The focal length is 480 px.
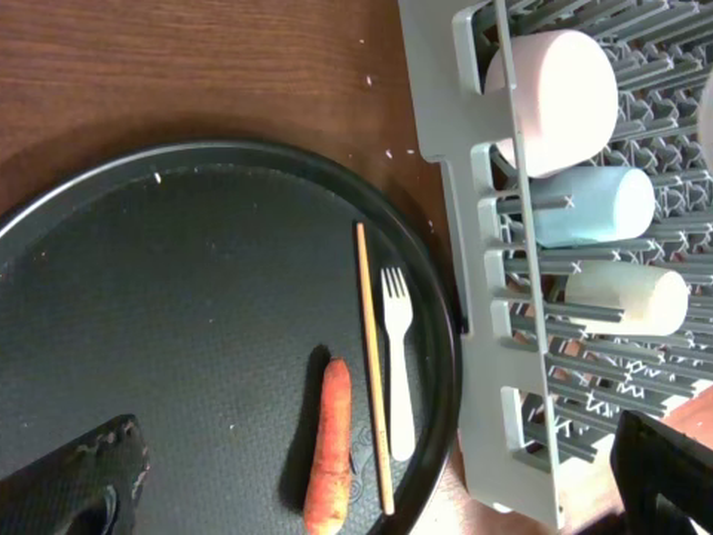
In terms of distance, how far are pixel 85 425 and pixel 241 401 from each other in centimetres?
9.5

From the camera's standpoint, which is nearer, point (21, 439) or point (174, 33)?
point (21, 439)

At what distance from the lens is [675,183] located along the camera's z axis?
52.6 cm

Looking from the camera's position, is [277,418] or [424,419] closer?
[277,418]

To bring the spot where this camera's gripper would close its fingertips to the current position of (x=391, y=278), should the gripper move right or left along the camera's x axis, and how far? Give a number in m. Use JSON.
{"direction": "right", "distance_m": 0.024}

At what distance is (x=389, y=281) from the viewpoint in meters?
0.390

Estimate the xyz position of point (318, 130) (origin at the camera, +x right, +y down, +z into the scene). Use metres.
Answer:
(-0.028, -0.104, 0.367)

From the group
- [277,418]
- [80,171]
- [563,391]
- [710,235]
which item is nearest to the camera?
[80,171]

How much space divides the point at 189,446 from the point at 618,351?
0.399m

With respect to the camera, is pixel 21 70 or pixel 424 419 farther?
pixel 424 419

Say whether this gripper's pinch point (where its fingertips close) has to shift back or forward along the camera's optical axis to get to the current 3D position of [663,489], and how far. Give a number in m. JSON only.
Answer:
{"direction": "back", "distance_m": 0.018}

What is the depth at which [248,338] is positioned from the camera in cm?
34.5

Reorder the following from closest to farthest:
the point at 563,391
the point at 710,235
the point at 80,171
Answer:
the point at 80,171
the point at 563,391
the point at 710,235

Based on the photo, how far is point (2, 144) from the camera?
28.1 cm

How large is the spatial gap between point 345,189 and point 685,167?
0.430 m

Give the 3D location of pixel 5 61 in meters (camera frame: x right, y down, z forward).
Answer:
(-0.198, -0.116, 0.281)

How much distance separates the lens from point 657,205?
0.534m

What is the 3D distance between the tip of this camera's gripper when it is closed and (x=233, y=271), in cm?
26.2

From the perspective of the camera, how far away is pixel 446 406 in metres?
0.414

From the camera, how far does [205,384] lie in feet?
1.091

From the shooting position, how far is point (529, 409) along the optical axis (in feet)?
1.244

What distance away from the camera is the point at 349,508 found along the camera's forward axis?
38.4 cm

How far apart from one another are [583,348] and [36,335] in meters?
0.475

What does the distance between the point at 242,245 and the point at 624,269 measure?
1.099 ft

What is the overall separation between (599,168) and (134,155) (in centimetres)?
34.9

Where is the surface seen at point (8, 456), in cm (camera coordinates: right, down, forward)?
(-19.8, 10.8, 28.3)

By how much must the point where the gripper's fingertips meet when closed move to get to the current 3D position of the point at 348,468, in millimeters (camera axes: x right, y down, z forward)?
(-10, 115, 262)
